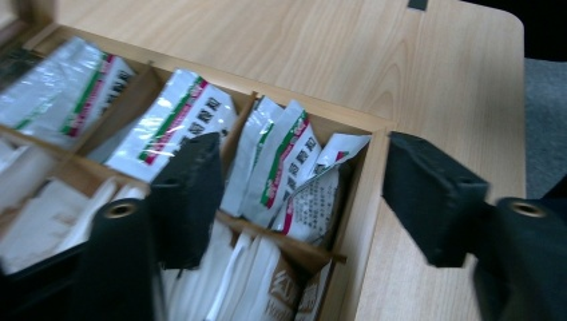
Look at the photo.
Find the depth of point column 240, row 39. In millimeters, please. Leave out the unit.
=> 302
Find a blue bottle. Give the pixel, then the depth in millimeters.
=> can't see any blue bottle
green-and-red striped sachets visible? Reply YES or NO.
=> YES
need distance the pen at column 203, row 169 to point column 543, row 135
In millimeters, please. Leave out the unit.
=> not in view
